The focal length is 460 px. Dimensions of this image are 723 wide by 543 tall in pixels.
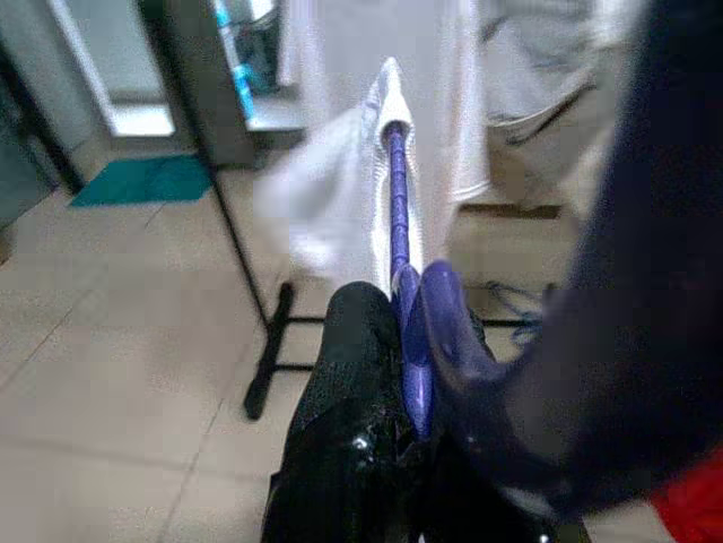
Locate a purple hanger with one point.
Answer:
(398, 215)

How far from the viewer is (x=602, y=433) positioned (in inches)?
2.27

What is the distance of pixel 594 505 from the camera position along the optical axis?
62 millimetres

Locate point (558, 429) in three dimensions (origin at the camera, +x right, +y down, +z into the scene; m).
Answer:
(0.027, 0.022, 0.061)

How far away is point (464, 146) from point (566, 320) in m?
0.527

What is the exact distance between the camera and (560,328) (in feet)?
0.205

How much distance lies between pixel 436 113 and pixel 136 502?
873 mm

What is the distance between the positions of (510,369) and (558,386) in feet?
0.033

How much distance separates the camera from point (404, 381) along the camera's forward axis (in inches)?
2.97

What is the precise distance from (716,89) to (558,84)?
59.2 centimetres

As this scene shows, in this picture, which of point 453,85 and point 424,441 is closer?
point 424,441

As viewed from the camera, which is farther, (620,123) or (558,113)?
(558,113)

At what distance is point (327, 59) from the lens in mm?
670

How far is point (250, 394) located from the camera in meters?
0.966

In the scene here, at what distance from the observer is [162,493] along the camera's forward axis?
0.868 m

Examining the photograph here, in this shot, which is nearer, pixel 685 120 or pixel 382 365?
pixel 685 120

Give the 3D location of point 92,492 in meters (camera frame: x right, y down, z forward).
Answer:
(-0.518, 0.438, 0.884)

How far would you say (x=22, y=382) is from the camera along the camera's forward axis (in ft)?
3.571
